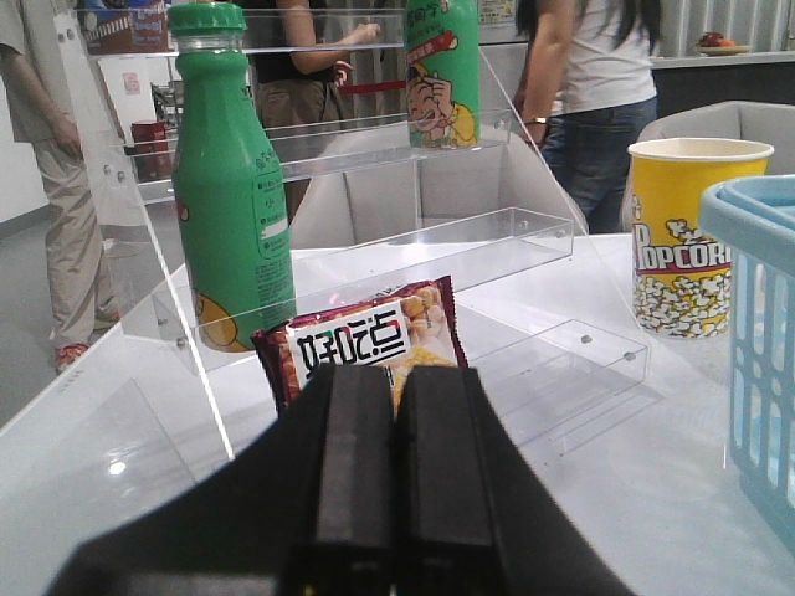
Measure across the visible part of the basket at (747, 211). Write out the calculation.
Real size ≈ 19.5 cm
Edge pixels: (747, 176), (747, 494)
Apparent size = 494 - 176 = 318 px
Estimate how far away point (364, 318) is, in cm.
37.4
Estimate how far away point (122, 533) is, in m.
0.06
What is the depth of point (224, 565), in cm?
5.9
